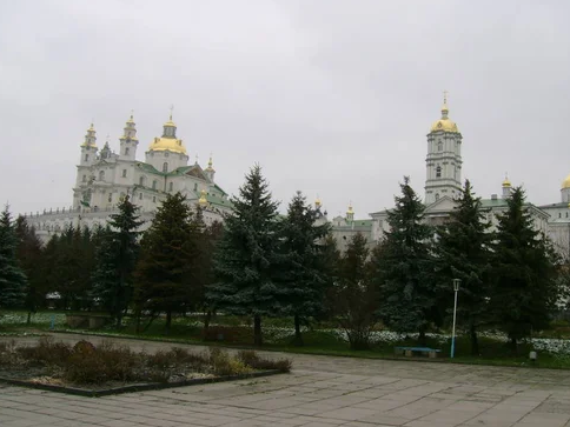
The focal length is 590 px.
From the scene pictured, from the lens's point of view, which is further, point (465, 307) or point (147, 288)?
point (147, 288)

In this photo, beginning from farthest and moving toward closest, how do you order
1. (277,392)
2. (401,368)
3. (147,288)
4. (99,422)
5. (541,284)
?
(147,288) → (541,284) → (401,368) → (277,392) → (99,422)

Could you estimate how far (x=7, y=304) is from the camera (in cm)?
3436

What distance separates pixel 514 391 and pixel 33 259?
141ft

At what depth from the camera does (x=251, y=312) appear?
27713 millimetres

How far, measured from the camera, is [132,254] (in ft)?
121

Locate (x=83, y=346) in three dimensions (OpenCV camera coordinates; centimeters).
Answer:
(-471, 310, 1398)

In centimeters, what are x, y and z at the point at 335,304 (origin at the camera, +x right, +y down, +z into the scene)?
(229, 415, 2706)

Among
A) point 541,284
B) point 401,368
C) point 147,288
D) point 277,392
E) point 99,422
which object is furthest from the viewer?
point 147,288

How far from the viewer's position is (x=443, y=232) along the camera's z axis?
1037 inches

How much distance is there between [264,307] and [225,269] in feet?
8.51

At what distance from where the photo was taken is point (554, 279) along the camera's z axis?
30.2 meters

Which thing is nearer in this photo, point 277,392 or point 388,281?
point 277,392

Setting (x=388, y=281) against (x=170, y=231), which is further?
(x=170, y=231)

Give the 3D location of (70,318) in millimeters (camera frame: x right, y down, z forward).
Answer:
(-13552, 6607, 37763)

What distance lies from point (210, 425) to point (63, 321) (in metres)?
35.0

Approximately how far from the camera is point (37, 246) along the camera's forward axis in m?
57.0

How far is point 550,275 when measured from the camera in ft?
87.1

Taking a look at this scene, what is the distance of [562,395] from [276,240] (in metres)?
17.5

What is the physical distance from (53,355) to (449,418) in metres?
9.33

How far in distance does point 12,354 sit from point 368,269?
25754mm

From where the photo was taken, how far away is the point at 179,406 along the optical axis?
34.1ft

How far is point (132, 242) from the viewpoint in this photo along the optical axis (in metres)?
37.0
